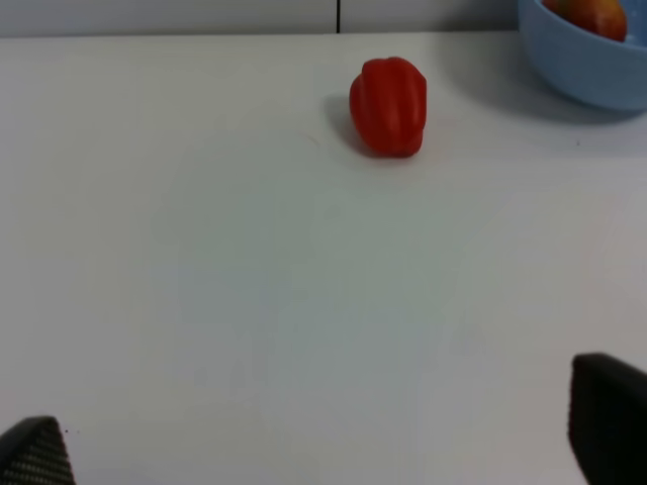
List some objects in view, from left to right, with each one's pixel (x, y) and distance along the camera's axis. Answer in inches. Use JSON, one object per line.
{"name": "red bell pepper", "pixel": [388, 98], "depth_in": 20.5}
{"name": "blue bowl", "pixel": [594, 70], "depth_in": 20.3}

